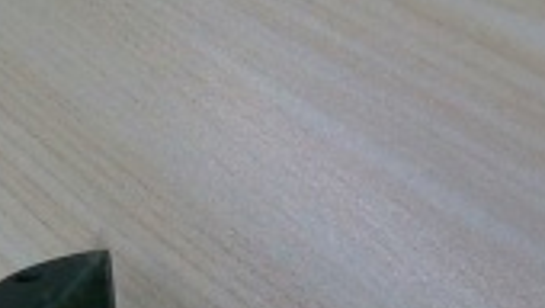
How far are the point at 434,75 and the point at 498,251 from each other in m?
0.036

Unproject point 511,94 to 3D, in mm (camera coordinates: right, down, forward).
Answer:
(42, -11, 121)

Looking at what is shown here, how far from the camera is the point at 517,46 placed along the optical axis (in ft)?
0.414

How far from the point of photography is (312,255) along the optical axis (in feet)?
0.357

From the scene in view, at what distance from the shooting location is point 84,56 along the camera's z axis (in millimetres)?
138

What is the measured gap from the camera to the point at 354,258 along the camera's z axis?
0.108 m

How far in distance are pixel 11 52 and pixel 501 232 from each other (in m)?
0.096

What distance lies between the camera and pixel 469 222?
0.108m

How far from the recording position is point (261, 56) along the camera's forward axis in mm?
132

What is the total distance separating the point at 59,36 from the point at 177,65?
2.5 cm

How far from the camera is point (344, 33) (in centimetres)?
13.3

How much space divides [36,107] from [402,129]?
6.5 centimetres

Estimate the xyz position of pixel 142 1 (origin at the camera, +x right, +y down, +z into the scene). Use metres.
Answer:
(-0.024, -0.029, 0.144)

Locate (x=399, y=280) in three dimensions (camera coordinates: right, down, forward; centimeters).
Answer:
(2.0, 1.9, 10.4)

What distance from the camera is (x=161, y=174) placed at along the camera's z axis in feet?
0.396

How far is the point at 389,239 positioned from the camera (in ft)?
0.356

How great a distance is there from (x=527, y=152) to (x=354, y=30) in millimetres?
40

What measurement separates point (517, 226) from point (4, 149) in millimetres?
88
